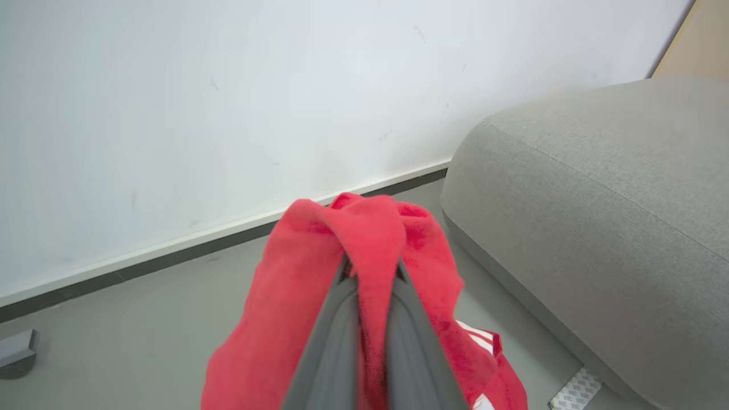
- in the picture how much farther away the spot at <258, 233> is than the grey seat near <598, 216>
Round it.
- 33 centimeters.
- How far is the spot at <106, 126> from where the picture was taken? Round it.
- 43 centimeters.
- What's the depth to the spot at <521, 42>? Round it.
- 75 centimeters.
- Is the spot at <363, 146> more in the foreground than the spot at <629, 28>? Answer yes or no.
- Yes.
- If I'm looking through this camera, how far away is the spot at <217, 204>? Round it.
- 62 centimeters.
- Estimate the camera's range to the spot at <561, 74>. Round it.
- 93 centimeters.
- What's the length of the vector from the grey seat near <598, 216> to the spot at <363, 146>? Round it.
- 51 centimeters.
